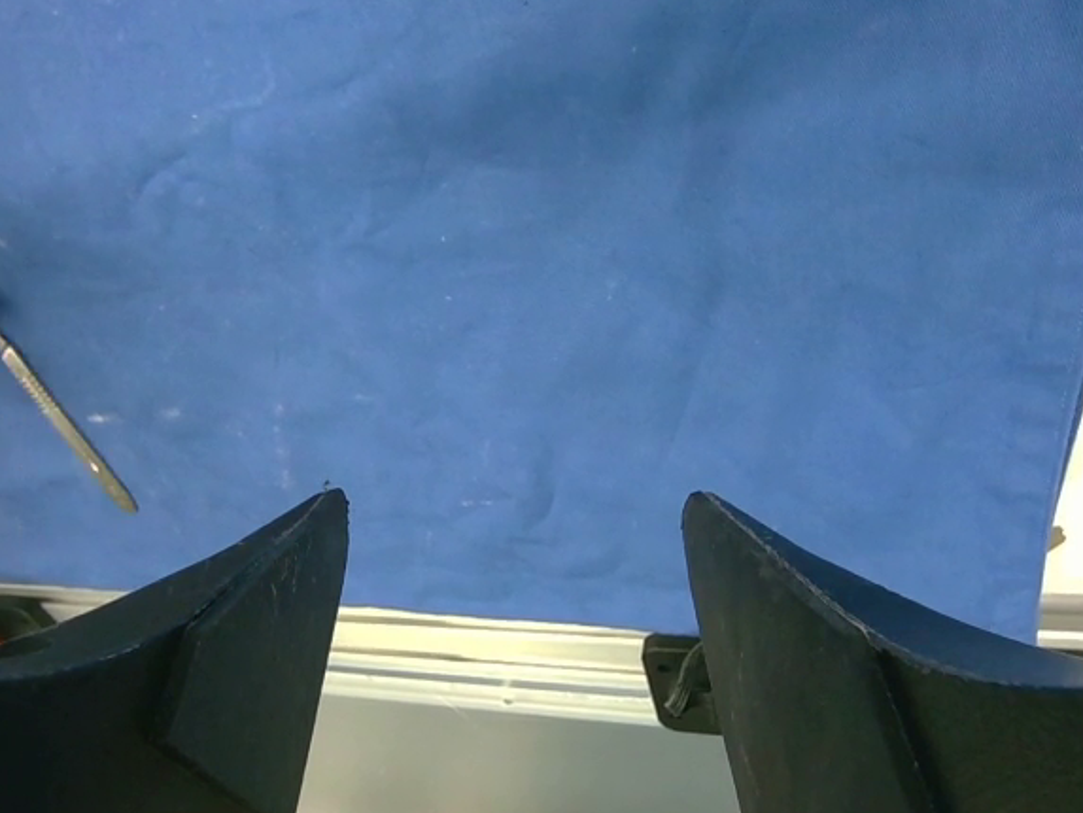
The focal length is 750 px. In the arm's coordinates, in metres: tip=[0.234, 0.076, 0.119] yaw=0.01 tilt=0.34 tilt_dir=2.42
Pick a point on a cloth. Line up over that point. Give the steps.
Cloth: at (520, 246)
Going straight down, the gripper lands at: (605, 270)
Error right in the picture ≈ -0.027 m
Error up in the picture ≈ 0.005 m
Picture right, in the arm's axes = (cos(yaw), sin(yaw)) = (cos(0.01), sin(0.01)) = (1.000, 0.010)
Picture up, in the arm's axes = (-sin(yaw), cos(yaw)) = (-0.010, 1.000)
Move = error right × picture right + error up × picture up = -0.027 × (1.000, 0.010) + 0.005 × (-0.010, 1.000) = (-0.027, 0.005) m
New position = tip + move = (0.234, 0.076) + (-0.027, 0.005) = (0.207, 0.081) m
Length of the move = √((-0.027)² + 0.005²) = 0.027 m
Lined up already (within 0.02 m)? 0.027 ≥ 0.02, so no
